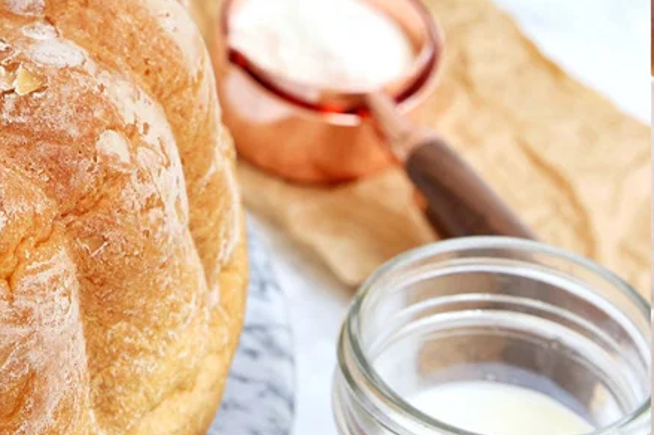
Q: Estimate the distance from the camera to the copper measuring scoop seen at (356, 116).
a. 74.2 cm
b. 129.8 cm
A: a
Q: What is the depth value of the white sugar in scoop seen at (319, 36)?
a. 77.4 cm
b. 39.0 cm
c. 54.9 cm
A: a
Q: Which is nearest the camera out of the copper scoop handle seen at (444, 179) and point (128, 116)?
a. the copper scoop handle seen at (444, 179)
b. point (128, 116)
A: b
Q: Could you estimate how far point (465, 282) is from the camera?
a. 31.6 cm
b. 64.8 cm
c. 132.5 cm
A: b
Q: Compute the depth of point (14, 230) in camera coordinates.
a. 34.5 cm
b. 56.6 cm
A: b
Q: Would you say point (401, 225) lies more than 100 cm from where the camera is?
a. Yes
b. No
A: b
